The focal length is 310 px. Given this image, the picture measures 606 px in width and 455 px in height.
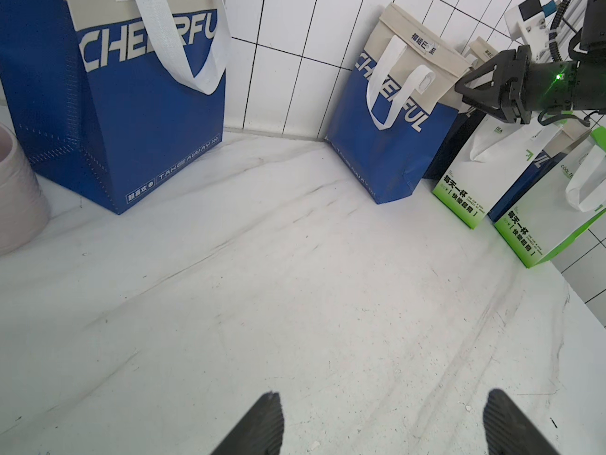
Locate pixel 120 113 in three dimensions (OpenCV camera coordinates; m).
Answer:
(-0.170, -0.104, 0.352)

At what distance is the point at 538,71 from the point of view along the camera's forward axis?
349mm

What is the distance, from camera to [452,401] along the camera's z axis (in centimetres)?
36.5

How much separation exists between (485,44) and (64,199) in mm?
716

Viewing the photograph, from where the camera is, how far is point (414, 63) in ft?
1.582

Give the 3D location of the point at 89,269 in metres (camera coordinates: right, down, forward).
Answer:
(-0.200, 0.038, 0.360)

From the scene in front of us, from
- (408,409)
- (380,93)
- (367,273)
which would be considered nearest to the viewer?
(408,409)

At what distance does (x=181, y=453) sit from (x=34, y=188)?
272mm

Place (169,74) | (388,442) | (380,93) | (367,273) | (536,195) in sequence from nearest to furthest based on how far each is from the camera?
(388,442) → (169,74) → (367,273) → (380,93) → (536,195)

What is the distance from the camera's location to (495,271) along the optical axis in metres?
0.555

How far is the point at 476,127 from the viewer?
58.3 cm

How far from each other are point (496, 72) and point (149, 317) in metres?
0.494

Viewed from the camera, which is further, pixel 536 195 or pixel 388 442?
pixel 536 195

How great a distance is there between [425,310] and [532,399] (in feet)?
0.633

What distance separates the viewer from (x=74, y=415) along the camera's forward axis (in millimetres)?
285

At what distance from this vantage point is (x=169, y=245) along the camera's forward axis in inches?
15.76

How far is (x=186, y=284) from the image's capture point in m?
0.375

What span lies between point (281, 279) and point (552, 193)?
54.4cm

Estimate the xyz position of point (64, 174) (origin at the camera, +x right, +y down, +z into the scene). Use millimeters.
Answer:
(-246, -54, 401)

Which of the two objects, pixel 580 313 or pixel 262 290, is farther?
pixel 580 313

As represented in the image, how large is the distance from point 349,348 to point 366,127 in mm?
359

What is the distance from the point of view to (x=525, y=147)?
506 millimetres

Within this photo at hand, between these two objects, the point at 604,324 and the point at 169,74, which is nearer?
the point at 169,74
